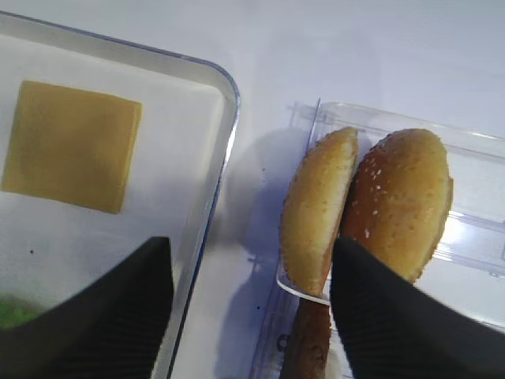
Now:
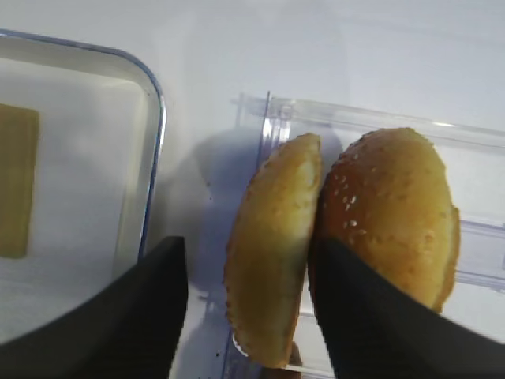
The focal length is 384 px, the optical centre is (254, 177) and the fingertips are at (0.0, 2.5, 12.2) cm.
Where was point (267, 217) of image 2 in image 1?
[318, 173]
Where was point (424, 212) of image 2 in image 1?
[428, 178]
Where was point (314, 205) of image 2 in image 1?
[351, 170]
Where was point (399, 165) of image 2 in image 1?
[413, 148]
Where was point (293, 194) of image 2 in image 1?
[337, 161]
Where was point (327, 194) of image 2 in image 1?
[360, 173]
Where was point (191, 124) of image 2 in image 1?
[254, 123]
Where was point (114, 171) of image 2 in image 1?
[194, 154]
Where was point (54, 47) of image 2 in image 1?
[164, 57]
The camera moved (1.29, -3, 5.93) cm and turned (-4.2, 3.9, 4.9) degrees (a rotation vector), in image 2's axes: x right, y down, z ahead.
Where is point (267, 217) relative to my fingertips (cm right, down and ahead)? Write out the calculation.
Match in image 1: (318, 173)
Lens distortion: small
Corrected for the turn = (318, 173) rotated by (4.2, -3.9, -4.9) degrees = (290, 141)
Shift in y = 141 - 217 = -76 px
Pixels from centre = 141 - 177 = -36 px
Depth = (focal length * move down - pixels from centre * move ahead) / shift = (384 * (-3) - (-36) * 5.93) / (-76) = (-1152 - (-213.48)) / (-76) = -938.52 / (-76) = 12.3 cm
Right of the camera = (x - centre x) * depth / focal length = (267 - 254) * 12.3 / 384 = 0.4 cm
Down from the camera = (y - centre y) * depth / focal length = (217 - 177) * 12.3 / 384 = 1.3 cm
Offset = (right, down, depth) - fingertips = (0.4, 1.3, 12.3) - (0.0, 2.5, 12.2) = (0.4, -1.2, 0.1) cm
Between the fingers? maybe
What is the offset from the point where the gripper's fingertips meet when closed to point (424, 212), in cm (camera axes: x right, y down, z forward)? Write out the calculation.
Match in image 1: (428, 178)
Lens distortion: small
Corrected for the turn = (428, 178) rotated by (4.2, -3.9, -4.9) degrees = (396, 137)
Shift in y = 137 - 212 = -75 px
Pixels from centre = 137 - 177 = -40 px
Depth = (focal length * move down - pixels from centre * move ahead) / shift = (384 * (-3) - (-40) * 5.93) / (-75) = (-1152 - (-237.2)) / (-75) = -914.8 / (-75) = 12.2 cm
Right of the camera = (x - centre x) * depth / focal length = (424 - 254) * 12.2 / 384 = 5.4 cm
Down from the camera = (y - centre y) * depth / focal length = (212 - 177) * 12.2 / 384 = 1.1 cm
Offset = (right, down, depth) - fingertips = (5.4, 1.1, 12.2) - (0.0, 2.5, 12.2) = (5.4, -1.4, 0.0) cm
Between the fingers? no
